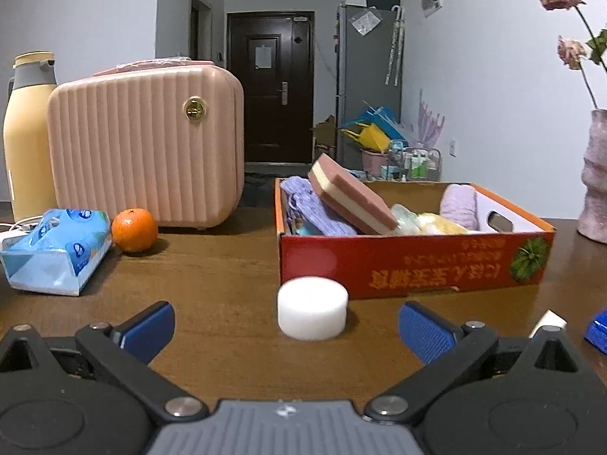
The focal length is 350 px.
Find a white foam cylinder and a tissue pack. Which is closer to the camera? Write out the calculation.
White foam cylinder: at (312, 314), depth: about 27.9 cm
Tissue pack: at (56, 252), depth: about 31.1 cm
Depths: 27.9 < 31.1
Answer: white foam cylinder
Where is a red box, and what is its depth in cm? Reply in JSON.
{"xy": [412, 263], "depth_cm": 33.1}
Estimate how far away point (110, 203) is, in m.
0.488
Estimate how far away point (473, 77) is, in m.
1.490
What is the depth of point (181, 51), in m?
2.956
